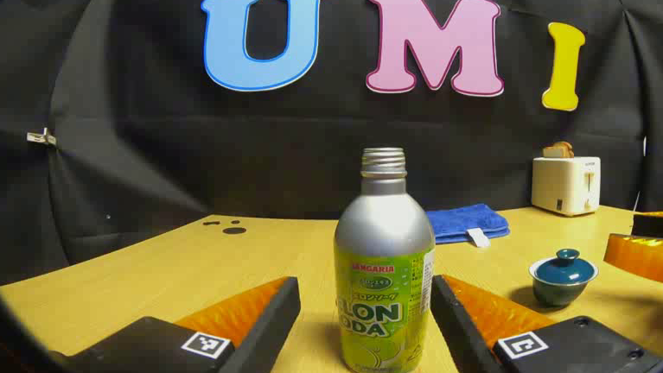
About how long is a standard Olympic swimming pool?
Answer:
A standard Olympic swimming pool is 50 metres long.
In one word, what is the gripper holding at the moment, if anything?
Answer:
Nothing
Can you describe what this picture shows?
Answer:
A silver bottle with a green melon soda label stands on a wooden table between two open orange and black gripper fingers, with a blue cloth, a toaster and a small lidded bowl behind it and colourful letters on a black backdrop.
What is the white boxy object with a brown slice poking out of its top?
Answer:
A toaster
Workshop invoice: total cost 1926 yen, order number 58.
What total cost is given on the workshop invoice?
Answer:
The total cost is 1926 yen.
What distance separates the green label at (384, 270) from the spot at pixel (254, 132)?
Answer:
45.3 centimeters.
